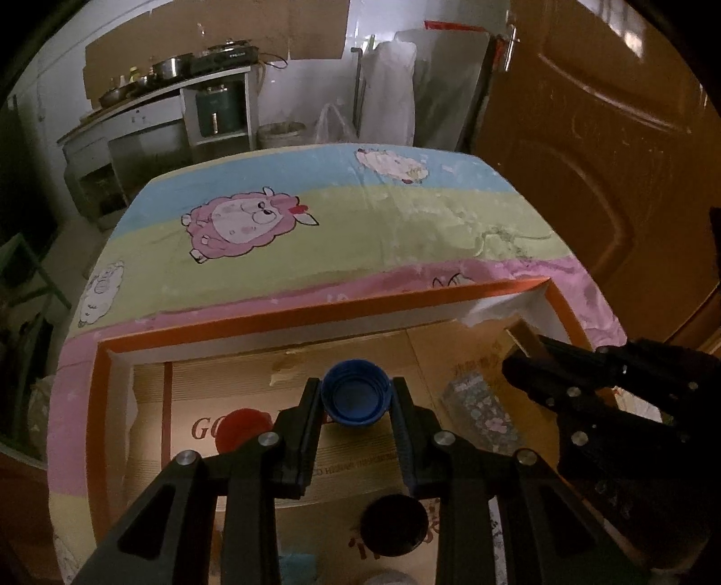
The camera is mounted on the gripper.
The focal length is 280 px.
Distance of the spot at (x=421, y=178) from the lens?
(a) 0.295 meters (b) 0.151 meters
a

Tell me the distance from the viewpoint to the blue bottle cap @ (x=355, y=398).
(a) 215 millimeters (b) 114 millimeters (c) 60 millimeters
b

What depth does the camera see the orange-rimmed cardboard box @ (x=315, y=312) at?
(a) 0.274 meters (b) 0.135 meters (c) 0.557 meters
b

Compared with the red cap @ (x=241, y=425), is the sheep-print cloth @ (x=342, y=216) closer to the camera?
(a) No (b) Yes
a

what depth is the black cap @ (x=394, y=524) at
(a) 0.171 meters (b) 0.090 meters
b

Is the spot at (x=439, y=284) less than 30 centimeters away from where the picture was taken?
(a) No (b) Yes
b

